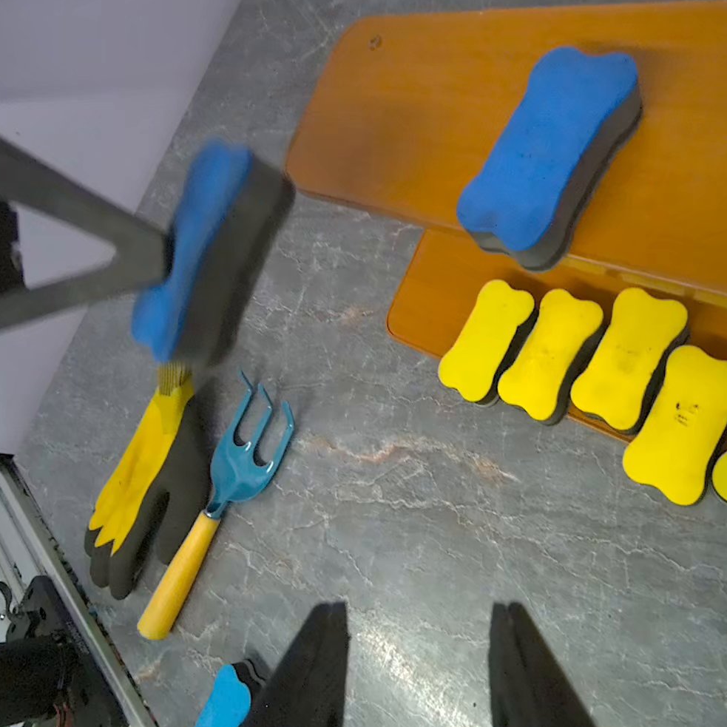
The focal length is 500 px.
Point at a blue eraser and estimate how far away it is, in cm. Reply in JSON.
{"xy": [579, 110], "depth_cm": 16.6}
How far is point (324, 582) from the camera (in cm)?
35.5
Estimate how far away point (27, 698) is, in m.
0.43
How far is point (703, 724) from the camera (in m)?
0.23
